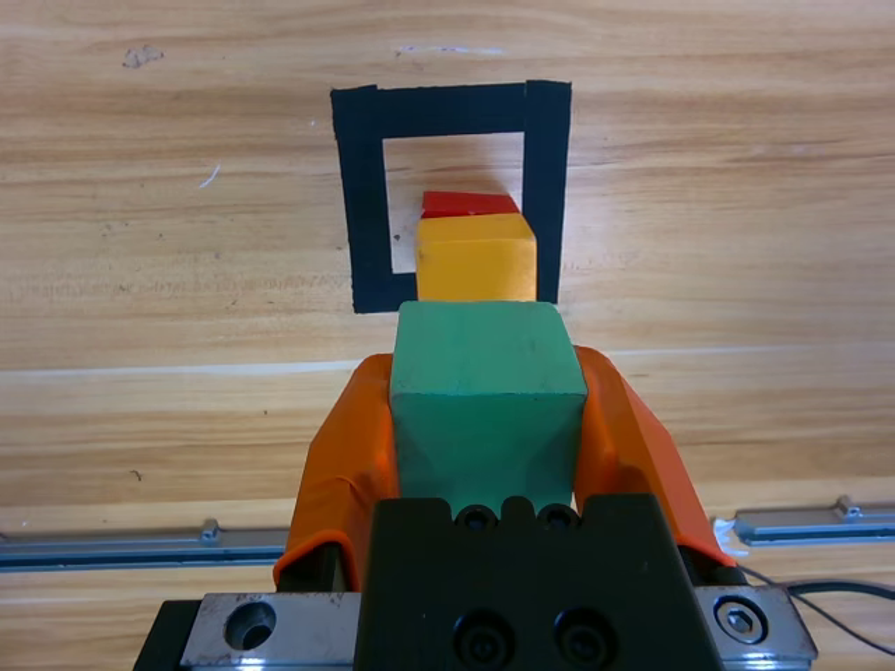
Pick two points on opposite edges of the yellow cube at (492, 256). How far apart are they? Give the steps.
Physical size: about 3.9 cm
Edge pixels: (416, 258), (535, 256)
Size in the image = sqrt((535 - 416)^2 + (258 - 256)^2) = 119 px
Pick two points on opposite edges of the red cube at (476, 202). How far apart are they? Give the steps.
Physical size: about 4.1 cm
Edge pixels: (422, 205), (513, 201)
Size in the image = sqrt((513 - 422)^2 + (205 - 201)^2) = 91 px
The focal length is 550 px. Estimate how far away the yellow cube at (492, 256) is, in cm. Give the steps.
Distance from the camera = focal length * physical size / size in the image = 550 * 3.9 / 119 = 18.0 cm
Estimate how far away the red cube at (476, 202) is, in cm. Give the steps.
Distance from the camera = focal length * physical size / size in the image = 550 * 4.1 / 91 = 24.8 cm
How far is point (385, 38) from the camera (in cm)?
22.4
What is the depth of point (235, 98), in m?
0.233
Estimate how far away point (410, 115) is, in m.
0.237
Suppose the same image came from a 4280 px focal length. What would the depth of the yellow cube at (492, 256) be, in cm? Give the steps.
Distance from the camera = focal length * physical size / size in the image = 4280 * 3.9 / 119 = 140.3 cm
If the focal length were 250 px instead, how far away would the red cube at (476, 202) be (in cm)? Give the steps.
Distance from the camera = focal length * physical size / size in the image = 250 * 4.1 / 91 = 11.3 cm
